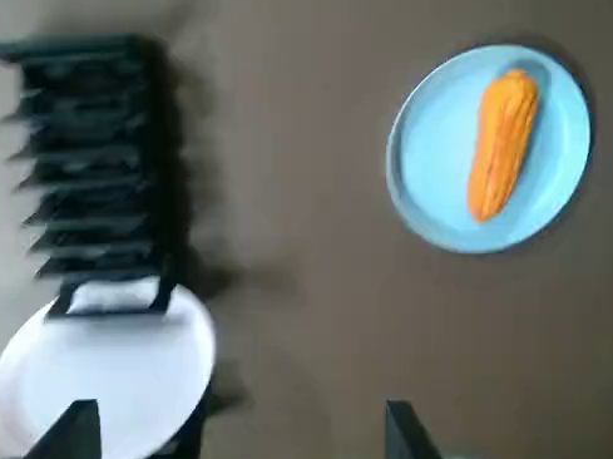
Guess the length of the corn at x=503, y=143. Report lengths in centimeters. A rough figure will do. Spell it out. Thirteen centimetres
